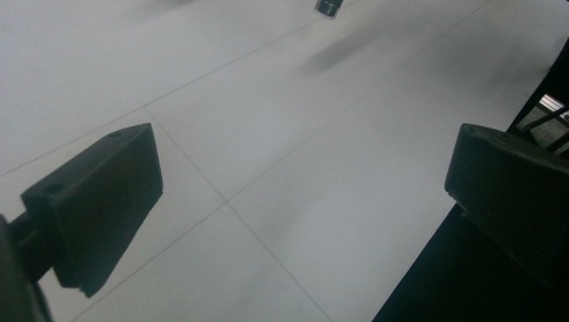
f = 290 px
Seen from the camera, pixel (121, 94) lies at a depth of 205 mm.
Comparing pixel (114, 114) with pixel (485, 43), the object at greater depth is pixel (485, 43).
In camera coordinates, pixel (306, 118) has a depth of 227 mm.
